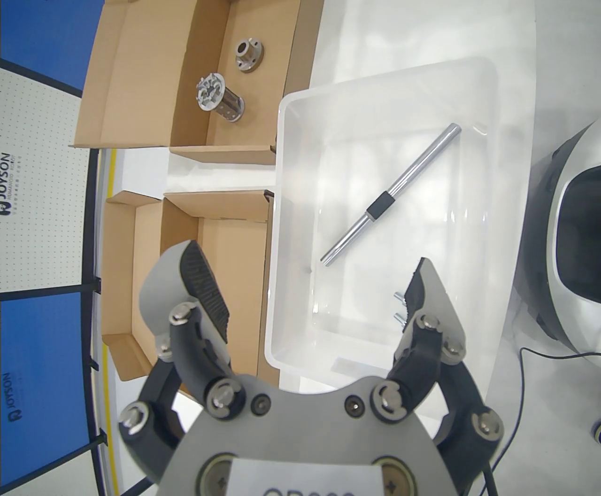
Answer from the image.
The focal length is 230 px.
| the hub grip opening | 0.042 metres |
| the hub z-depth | 0.327 metres |
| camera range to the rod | 0.267 metres |
